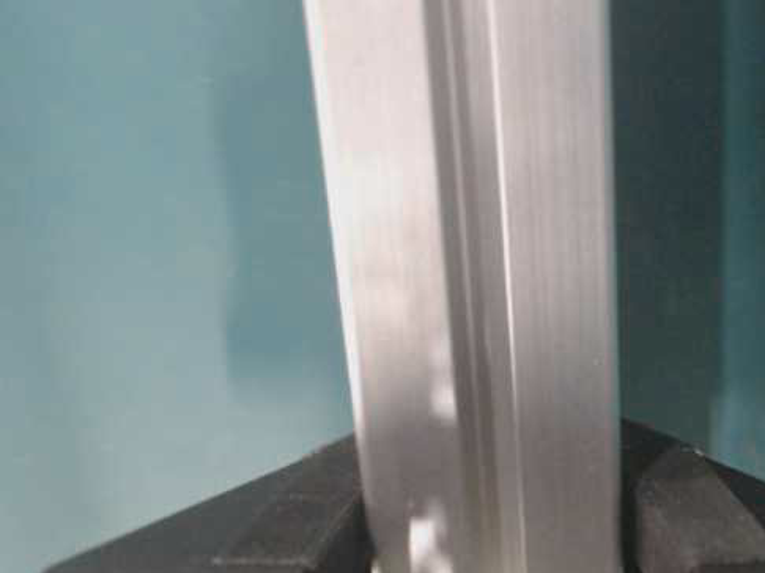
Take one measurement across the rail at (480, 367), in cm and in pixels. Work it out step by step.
Physical span ≈ 2.9 cm
Endpoints: (348, 371), (616, 363)
Apparent span = √((616 - 348)² + (371 - 363)²) = 268 px
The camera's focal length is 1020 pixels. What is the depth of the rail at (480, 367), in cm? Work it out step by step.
Depth = focal length · physical span / apparent span = 1020 · 2.9 / 268 = 11.0 cm
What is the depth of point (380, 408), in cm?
11.1
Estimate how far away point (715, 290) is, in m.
0.166
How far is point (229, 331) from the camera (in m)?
0.170
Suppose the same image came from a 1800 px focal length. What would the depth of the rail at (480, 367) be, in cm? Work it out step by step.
Depth = focal length · physical span / apparent span = 1800 · 2.9 / 268 = 19.5 cm
